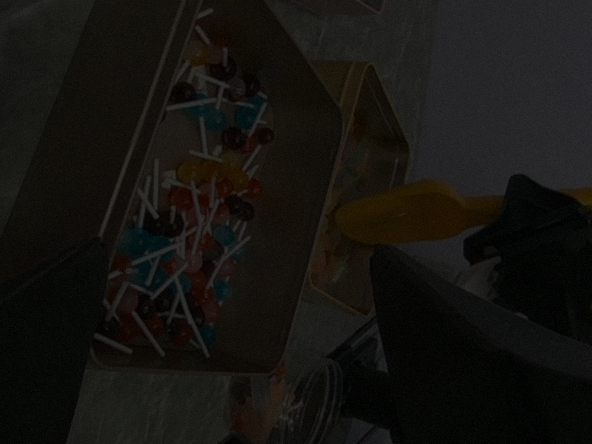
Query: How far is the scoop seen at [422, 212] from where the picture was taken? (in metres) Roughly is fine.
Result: 0.50 m
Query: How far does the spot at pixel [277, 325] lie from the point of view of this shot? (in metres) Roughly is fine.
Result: 0.35 m
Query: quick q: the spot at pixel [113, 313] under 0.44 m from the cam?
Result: yes
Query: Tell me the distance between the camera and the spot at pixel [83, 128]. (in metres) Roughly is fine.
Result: 0.21 m
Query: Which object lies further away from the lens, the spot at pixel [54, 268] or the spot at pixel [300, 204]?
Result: the spot at pixel [300, 204]
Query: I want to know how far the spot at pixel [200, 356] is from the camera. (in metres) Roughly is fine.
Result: 0.30 m
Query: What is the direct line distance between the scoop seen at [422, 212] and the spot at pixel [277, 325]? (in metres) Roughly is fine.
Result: 0.21 m
